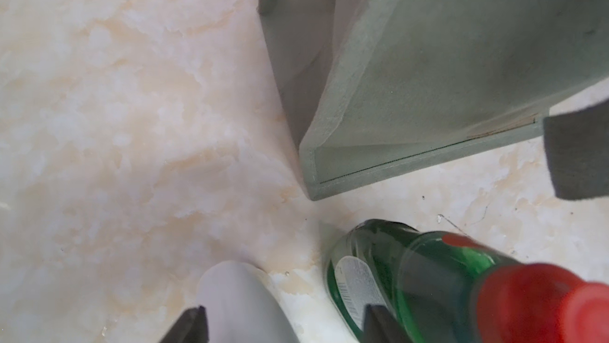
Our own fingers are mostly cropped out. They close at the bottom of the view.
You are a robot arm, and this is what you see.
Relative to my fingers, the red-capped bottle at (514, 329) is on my right.
